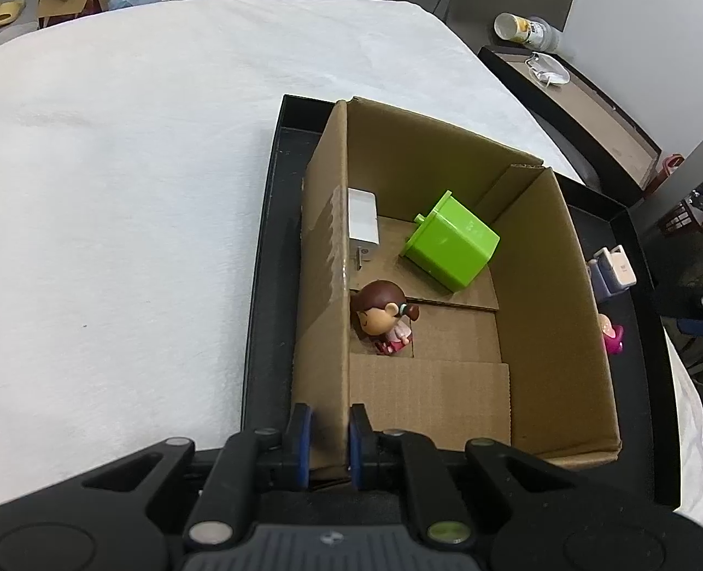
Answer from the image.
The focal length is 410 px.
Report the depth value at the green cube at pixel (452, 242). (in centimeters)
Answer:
25.6
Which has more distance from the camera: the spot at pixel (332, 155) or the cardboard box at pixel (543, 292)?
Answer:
cardboard box at pixel (543, 292)
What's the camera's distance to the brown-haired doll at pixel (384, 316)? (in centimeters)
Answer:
23.7
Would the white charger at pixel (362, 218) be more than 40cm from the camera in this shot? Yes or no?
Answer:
no
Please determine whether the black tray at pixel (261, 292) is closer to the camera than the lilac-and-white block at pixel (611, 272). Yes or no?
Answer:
yes
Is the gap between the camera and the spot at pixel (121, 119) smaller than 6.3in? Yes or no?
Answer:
no
